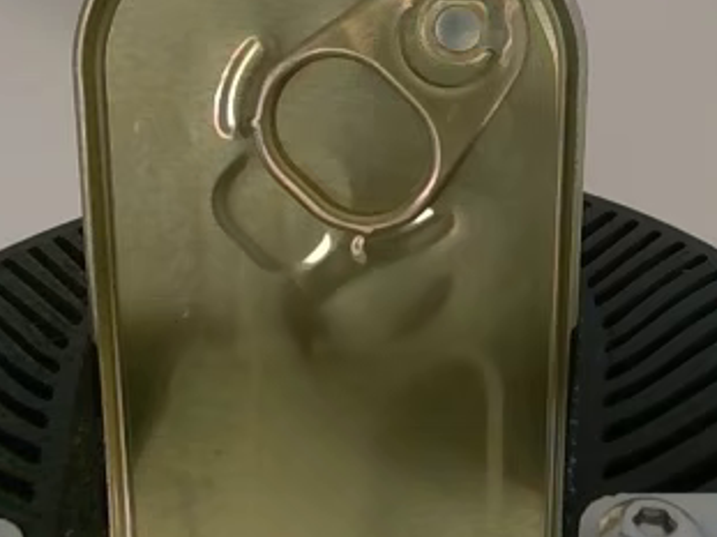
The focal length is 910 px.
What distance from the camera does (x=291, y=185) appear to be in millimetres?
90

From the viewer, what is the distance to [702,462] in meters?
0.076

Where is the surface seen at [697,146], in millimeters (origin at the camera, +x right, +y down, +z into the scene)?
(135, -49, 351)

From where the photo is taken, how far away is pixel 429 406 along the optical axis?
0.095 meters

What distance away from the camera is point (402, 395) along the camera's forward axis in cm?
9.5

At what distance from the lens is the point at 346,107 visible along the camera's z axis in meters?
0.089

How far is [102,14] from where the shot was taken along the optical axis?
8.9cm

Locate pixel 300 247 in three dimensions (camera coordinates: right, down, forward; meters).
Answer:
(-0.006, -0.002, 0.092)

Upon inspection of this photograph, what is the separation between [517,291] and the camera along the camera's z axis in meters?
0.092

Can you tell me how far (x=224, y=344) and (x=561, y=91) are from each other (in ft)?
0.140

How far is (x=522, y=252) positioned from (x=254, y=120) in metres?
0.030

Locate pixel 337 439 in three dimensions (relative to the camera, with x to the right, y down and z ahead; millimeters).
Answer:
(-2, 18, 96)

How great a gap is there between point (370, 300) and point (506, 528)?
0.093ft

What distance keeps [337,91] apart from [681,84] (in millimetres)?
297

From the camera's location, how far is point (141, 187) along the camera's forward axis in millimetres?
92

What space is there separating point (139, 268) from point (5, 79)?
0.714ft

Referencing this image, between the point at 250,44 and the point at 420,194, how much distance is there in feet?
0.073

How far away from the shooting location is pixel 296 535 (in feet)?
0.322
